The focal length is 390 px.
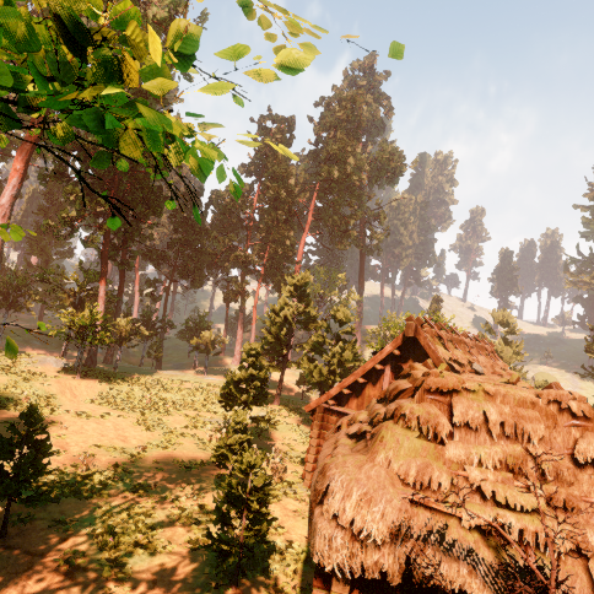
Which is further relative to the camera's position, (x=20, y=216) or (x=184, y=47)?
(x=20, y=216)

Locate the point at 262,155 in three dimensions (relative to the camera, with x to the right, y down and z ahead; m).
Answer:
(-5.35, -21.29, 59.67)

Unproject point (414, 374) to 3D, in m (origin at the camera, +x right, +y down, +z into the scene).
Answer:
(2.97, 1.99, 10.00)

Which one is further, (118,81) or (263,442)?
(263,442)

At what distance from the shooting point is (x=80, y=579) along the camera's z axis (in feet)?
32.0

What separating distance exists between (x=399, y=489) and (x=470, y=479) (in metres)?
1.40

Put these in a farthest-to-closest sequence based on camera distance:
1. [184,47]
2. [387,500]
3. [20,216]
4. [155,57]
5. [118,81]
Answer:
[20,216]
[387,500]
[184,47]
[118,81]
[155,57]

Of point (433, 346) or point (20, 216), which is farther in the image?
point (20, 216)

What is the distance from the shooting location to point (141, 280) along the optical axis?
72.7 meters

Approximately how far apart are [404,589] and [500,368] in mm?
16966

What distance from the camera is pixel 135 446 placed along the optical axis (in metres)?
19.7

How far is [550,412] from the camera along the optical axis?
8006 millimetres

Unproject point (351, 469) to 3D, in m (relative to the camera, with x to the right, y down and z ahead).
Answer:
(1.00, 3.21, 7.23)

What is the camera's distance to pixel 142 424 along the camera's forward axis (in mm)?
23159

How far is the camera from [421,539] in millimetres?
6296

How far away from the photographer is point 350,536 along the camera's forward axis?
651cm

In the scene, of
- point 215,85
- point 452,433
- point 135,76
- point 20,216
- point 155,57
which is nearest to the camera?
point 215,85

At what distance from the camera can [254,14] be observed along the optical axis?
304cm

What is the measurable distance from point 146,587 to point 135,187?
37.4m

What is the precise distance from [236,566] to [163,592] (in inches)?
74.2

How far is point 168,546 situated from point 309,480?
7.22 meters

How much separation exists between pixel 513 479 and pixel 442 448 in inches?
49.4

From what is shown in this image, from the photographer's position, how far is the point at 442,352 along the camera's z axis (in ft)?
50.0
